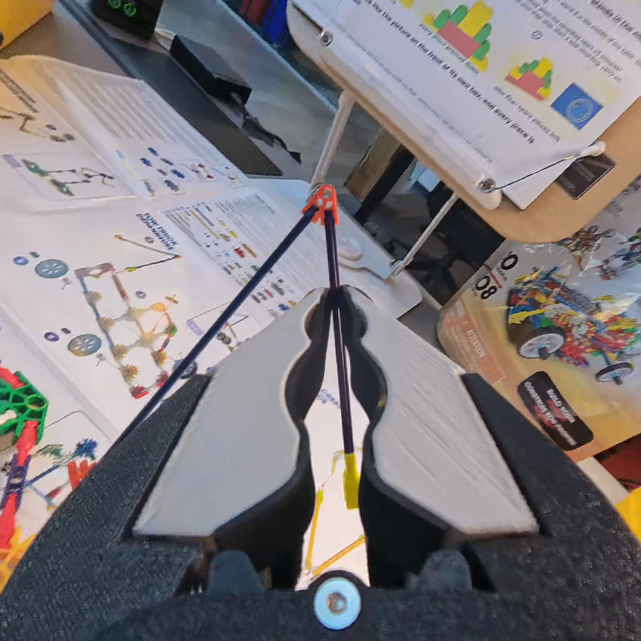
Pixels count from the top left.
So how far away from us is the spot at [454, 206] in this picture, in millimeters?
Estimated at 2083 mm.
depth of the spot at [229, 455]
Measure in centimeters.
Its depth is about 7.6 cm.
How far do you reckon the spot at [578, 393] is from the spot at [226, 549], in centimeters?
The distance is about 36.3 cm.
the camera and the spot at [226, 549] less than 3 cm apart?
No
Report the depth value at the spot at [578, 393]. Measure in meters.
Roughly 0.339 m from the viewpoint.
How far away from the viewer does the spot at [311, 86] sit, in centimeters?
That's 423.8 cm.
